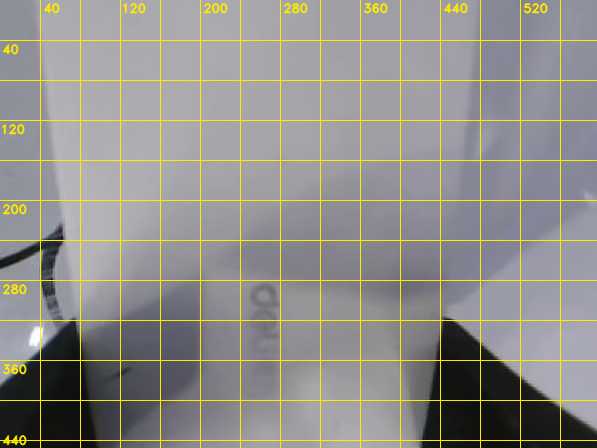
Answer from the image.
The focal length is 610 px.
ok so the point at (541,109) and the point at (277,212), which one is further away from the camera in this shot point at (541,109)
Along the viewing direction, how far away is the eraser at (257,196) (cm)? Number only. 9.0
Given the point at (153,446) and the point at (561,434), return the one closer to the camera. point at (561,434)
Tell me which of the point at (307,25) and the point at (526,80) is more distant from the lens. point at (526,80)
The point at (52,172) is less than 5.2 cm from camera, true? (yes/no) no
